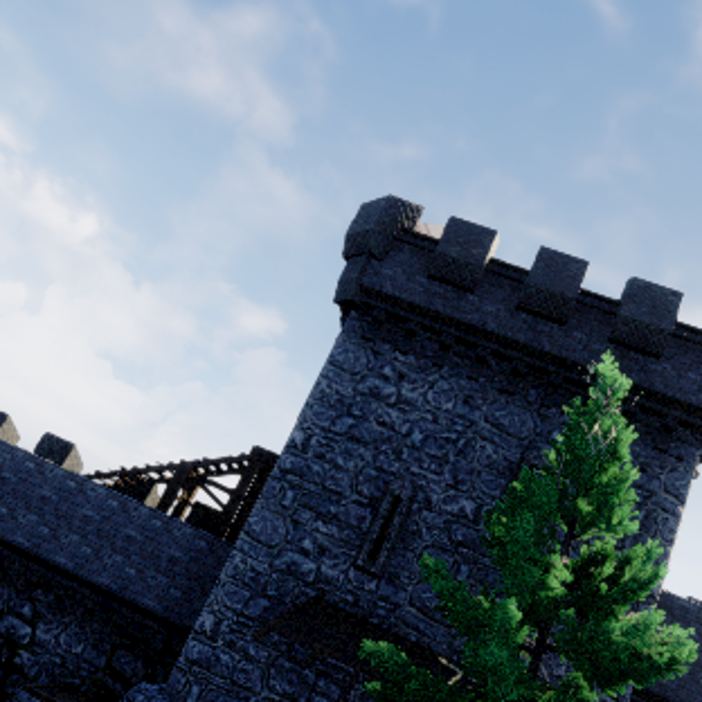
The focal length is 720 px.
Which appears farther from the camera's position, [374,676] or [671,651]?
[374,676]

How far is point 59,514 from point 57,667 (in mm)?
4291

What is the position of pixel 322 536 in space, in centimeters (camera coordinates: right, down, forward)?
(-64, 463, 1761)

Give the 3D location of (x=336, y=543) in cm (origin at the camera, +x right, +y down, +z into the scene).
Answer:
(-30, 477, 1751)

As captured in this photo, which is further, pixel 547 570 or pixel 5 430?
pixel 5 430

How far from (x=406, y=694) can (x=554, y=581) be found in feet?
7.80

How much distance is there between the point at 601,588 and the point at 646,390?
10039 mm

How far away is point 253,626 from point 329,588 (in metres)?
2.00

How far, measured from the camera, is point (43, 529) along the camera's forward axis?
70.6 feet

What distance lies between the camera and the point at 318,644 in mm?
16050

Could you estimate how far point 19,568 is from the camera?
21640 millimetres

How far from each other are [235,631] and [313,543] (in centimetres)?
272

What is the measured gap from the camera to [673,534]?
16928 millimetres

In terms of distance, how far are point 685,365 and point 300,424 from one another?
10.0 metres

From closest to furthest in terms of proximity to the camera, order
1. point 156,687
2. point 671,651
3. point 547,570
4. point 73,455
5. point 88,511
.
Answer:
point 671,651
point 547,570
point 156,687
point 88,511
point 73,455

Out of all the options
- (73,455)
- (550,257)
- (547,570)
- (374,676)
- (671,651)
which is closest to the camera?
(671,651)

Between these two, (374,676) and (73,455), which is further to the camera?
(73,455)

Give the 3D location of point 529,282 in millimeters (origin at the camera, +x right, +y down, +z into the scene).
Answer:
(4750, -1742, 18779)

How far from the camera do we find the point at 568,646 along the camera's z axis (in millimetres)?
8370

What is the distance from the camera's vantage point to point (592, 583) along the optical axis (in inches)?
355

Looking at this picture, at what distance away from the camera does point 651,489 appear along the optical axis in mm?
17305

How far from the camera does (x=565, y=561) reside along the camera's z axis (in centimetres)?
916

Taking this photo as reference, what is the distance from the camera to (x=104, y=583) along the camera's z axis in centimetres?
2071
